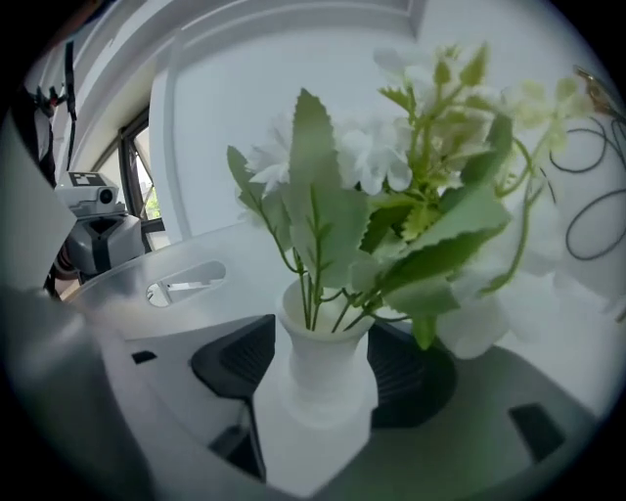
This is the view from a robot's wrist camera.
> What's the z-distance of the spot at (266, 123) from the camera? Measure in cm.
Depth: 35.6 cm.
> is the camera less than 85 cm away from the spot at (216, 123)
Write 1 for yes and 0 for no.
1
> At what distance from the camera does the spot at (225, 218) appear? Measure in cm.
About 49.9 cm from the camera.
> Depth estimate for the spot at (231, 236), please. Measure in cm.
Looks like 52.7 cm.
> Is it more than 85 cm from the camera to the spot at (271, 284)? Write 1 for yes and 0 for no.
0
